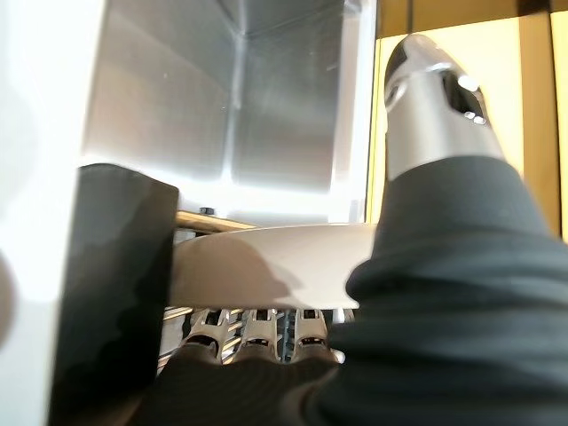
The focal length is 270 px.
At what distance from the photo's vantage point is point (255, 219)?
44.7 cm

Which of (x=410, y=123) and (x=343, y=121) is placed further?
(x=343, y=121)

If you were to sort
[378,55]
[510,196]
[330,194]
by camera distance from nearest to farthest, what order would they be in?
[510,196] → [330,194] → [378,55]

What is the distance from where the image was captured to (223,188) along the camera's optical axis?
18.48 inches

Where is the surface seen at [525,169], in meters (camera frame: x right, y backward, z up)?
(0.421, -0.471, 0.084)

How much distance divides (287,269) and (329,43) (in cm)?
47.7

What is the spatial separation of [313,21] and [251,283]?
51.7 cm

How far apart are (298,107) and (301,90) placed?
30 millimetres

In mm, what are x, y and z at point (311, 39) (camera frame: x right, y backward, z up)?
(48, -457, 300)

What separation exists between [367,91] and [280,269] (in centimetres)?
47.3

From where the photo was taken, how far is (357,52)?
0.437m

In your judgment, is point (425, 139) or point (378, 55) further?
point (378, 55)

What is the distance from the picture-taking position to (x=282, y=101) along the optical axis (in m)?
0.463

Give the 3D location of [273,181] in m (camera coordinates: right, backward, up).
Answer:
(-0.015, -0.450, 0.061)

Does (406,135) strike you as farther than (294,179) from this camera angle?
No

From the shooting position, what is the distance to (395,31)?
1.949ft

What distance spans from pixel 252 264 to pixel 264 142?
41.0 cm

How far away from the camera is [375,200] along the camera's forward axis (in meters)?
0.538

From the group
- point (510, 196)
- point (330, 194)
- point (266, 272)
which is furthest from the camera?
point (330, 194)

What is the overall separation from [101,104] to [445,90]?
13.62 inches

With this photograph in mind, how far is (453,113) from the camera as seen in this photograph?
6.1cm

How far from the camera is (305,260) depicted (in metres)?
0.082

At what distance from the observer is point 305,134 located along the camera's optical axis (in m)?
0.440
